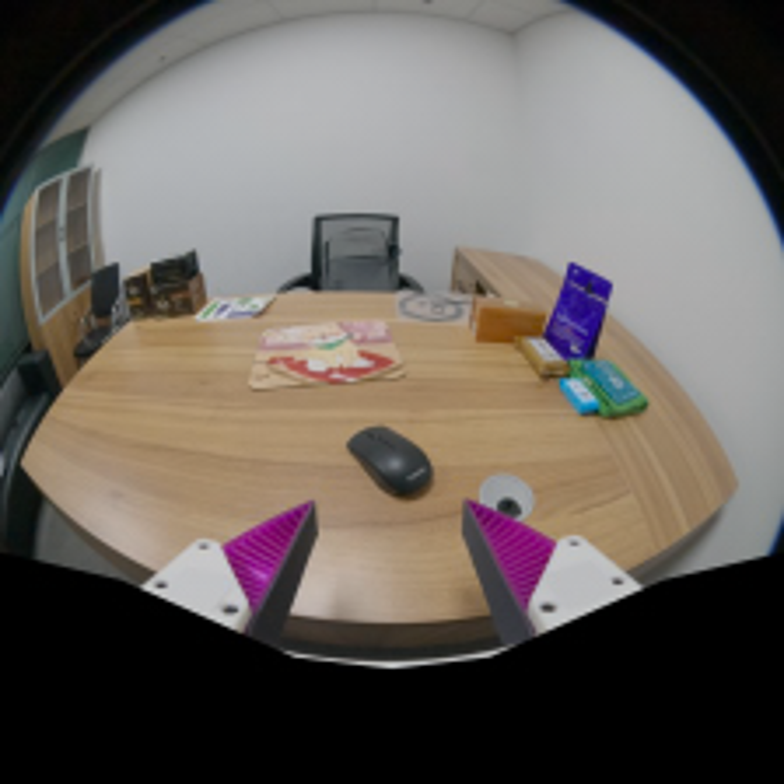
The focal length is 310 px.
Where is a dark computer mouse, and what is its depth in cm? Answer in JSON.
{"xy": [397, 467], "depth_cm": 31.8}
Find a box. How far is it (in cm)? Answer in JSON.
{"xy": [495, 320], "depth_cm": 57.9}
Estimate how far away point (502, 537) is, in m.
0.117
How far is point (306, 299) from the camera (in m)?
0.752
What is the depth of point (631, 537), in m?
0.256
